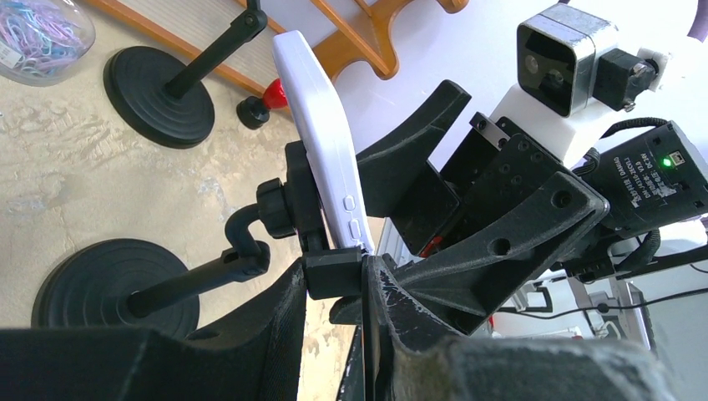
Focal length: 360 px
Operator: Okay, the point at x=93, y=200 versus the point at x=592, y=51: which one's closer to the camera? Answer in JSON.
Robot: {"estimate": "point at x=592, y=51"}
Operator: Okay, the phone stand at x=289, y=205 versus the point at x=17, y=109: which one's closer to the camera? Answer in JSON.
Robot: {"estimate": "phone stand at x=289, y=205"}
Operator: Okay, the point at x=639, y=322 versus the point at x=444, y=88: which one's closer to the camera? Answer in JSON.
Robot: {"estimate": "point at x=444, y=88"}
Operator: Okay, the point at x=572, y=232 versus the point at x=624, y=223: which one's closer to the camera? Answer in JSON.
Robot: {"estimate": "point at x=572, y=232"}
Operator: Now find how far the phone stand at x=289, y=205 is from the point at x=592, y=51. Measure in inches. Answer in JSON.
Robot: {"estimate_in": 5.8}
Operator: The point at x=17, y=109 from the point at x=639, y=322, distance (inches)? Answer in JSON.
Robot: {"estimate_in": 35.3}
